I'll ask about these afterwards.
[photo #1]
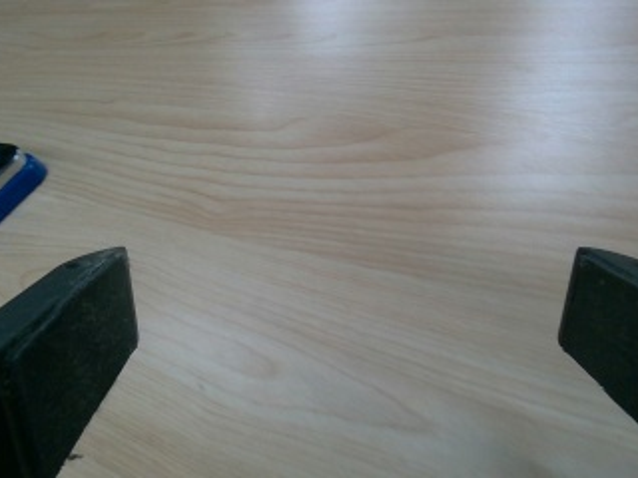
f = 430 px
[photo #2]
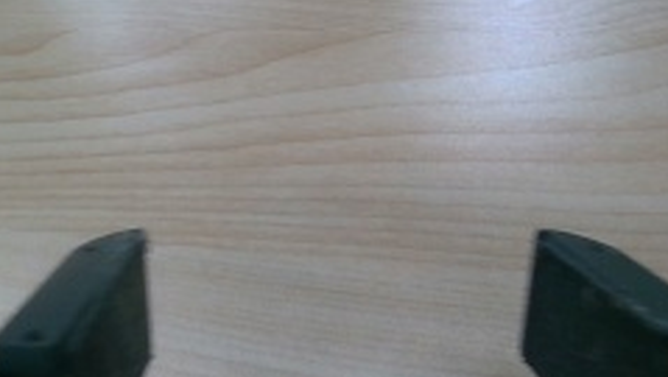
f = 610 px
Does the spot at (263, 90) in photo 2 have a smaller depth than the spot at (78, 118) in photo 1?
Yes.
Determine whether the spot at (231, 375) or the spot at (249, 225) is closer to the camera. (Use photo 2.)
The spot at (231, 375).
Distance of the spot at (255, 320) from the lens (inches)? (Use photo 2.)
5 inches.
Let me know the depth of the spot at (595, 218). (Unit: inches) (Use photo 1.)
6 inches.
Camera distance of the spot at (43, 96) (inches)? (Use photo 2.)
7 inches.
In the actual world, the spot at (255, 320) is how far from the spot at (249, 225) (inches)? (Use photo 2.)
1 inch.
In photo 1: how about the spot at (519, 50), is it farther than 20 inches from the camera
No.
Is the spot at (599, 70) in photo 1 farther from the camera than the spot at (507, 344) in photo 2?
Yes.
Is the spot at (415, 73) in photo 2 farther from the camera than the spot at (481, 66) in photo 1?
No.
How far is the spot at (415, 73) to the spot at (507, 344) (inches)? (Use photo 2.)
3 inches.
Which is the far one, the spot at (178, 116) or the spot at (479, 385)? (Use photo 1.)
The spot at (178, 116).
